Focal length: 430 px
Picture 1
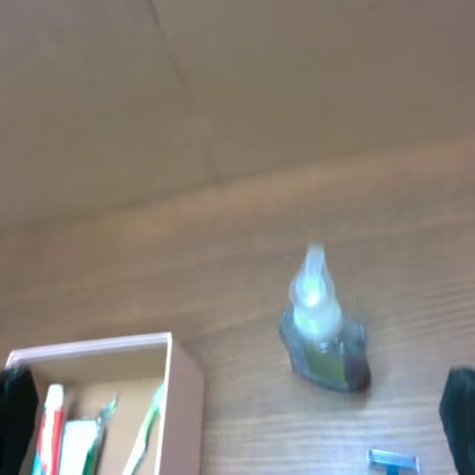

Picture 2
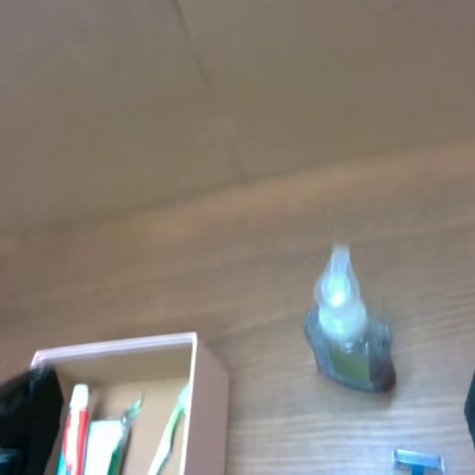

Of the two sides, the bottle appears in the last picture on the right.
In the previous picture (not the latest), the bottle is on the right.
